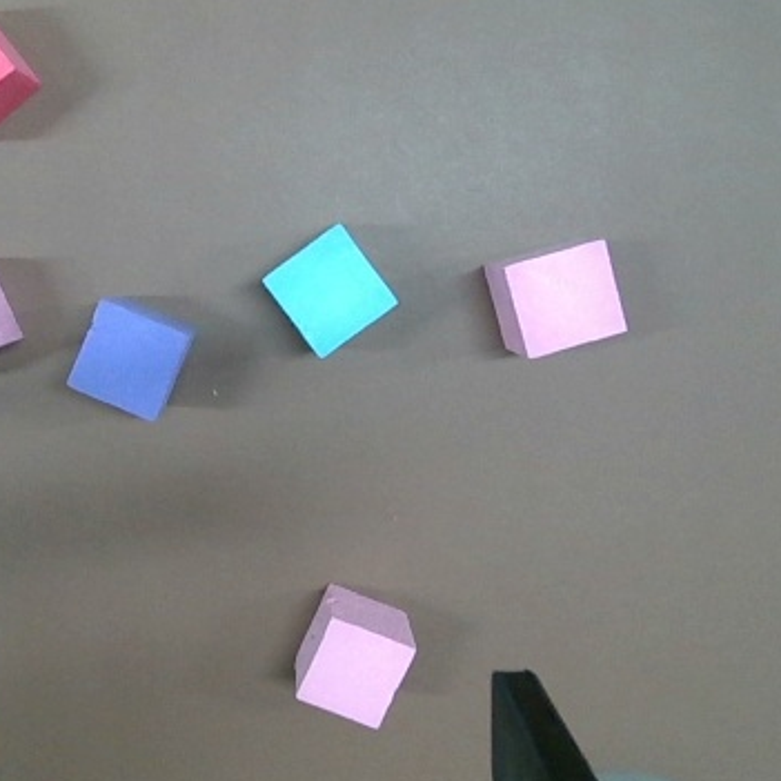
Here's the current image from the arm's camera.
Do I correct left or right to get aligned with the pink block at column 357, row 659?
Confirmed: right.
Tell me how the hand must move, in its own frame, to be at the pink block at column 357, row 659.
Move the gripper 53 millimetres to the right, 170 millimetres down and 370 millimetres forward.
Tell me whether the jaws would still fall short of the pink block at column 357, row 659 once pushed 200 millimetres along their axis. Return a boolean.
True
